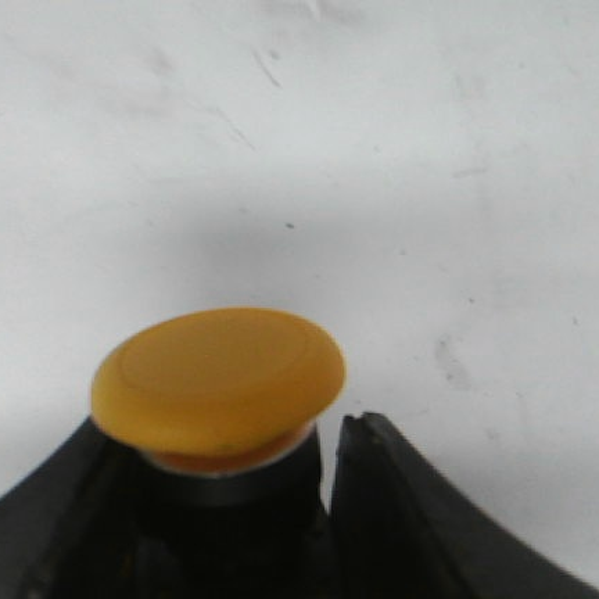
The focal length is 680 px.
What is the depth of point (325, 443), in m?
0.196
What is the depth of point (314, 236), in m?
0.194
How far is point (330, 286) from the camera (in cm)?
19.4
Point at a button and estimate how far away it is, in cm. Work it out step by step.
Location: (214, 382)
Edge pixels: (93, 382), (343, 382)
Size in pixels = 343 − 93 = 250 px
True size ≈ 3.9 cm
Depth = focal length × true size ÷ size in pixels = 680 × 3.9 ÷ 250 = 10.6 cm
